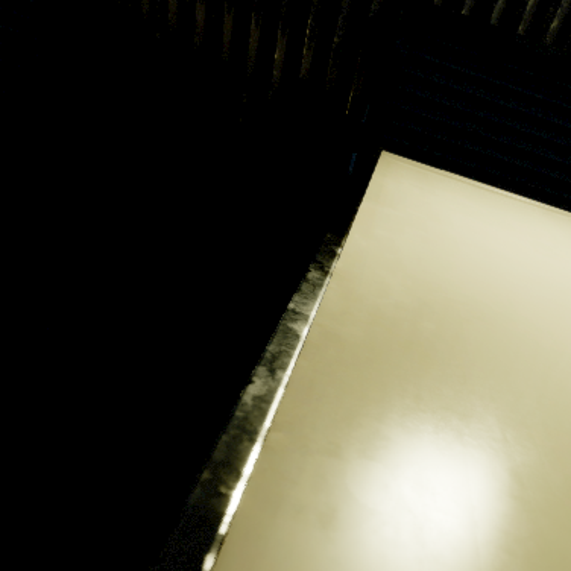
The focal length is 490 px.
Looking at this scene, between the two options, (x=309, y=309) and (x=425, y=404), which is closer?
(x=425, y=404)

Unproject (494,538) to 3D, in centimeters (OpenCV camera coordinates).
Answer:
(28, 34, 59)

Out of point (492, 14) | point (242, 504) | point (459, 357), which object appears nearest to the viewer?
point (242, 504)

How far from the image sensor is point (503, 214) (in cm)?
250

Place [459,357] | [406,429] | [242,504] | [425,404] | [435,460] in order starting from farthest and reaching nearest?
[459,357] → [425,404] → [406,429] → [435,460] → [242,504]

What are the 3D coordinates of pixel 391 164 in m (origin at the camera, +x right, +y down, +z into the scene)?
(0.64, -0.70, 2.93)

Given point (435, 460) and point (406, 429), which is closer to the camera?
point (435, 460)

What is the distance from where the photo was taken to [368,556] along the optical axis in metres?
0.54

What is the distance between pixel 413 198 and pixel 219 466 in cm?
195

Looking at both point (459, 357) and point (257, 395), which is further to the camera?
point (459, 357)

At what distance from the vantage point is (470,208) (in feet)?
7.92

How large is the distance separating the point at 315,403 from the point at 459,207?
189 centimetres

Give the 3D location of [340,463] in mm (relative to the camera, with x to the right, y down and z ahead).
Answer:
(80, 256, 668)

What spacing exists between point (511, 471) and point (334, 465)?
1.00 feet

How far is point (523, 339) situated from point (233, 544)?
0.95 metres

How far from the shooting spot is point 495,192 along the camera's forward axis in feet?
10.00

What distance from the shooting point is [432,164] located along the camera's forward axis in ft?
11.3

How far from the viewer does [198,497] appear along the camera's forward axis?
0.55 m

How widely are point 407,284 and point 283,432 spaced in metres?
0.74

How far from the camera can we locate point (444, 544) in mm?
566

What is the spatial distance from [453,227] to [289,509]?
66.1 inches

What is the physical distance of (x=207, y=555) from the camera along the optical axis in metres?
0.49

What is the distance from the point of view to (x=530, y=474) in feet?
2.34
